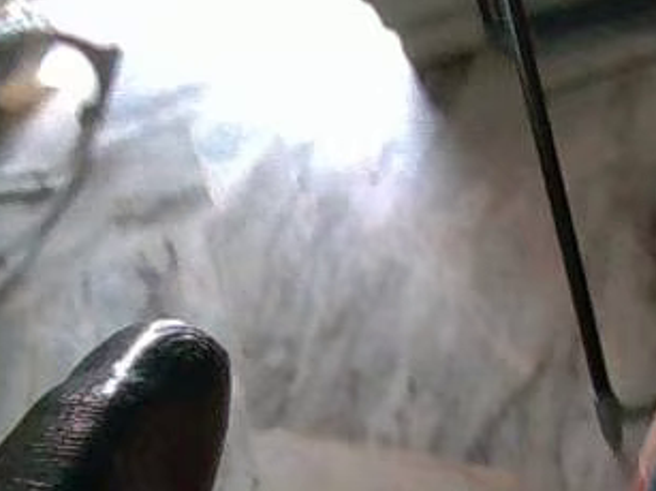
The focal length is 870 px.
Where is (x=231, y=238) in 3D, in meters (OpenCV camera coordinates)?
(-0.136, -0.009, 1.306)

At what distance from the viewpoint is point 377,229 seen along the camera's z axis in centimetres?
120.0

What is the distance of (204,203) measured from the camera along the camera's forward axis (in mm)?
1390

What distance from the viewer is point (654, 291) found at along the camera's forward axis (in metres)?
0.944

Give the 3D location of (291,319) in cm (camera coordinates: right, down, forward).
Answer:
(-4.4, 9.5, 113.2)

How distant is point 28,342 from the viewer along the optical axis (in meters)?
1.295

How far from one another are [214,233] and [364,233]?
24.7cm

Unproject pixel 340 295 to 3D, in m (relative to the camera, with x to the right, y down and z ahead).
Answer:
(0.018, 0.065, 1.130)

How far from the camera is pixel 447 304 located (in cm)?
105.0

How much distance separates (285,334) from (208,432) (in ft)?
3.369

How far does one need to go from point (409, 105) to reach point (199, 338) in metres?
1.319

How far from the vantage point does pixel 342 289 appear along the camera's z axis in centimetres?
113.9

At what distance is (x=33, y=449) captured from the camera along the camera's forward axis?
0.072 metres

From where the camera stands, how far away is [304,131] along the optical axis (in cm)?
144.1

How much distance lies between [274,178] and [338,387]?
45.6 centimetres

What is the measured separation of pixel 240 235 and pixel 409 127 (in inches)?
11.97

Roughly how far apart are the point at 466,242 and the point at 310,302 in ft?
0.710

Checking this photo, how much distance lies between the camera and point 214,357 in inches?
3.87
